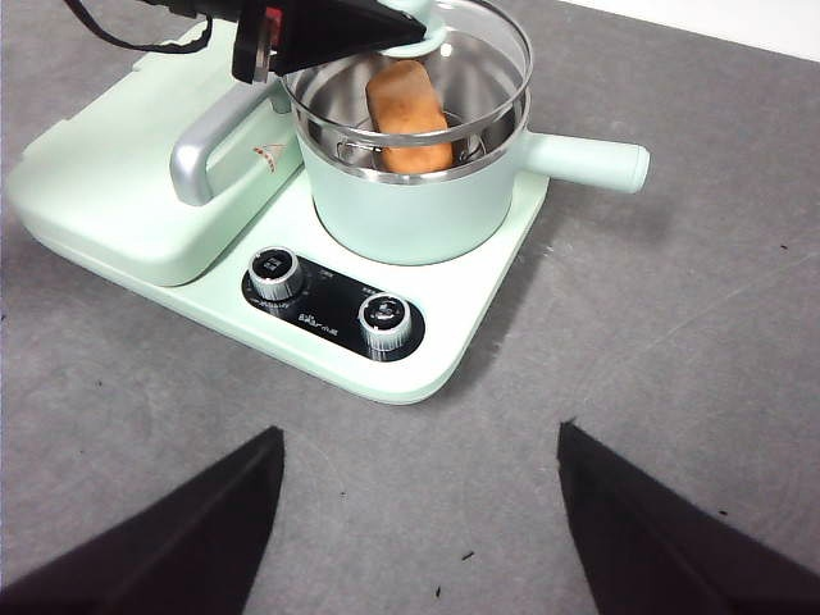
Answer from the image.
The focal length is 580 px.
Question: Quick one: lateral offset from the jaws to the lid located at [493, 53]?
(1) left 4.9 cm
(2) right 4.9 cm
Answer: (2)

Question: If I want the jaws centered on the lid located at [493, 53] vertically in the wrist view, how far up or down do I go?
(1) down 8.9 cm
(2) up 8.9 cm
Answer: (2)

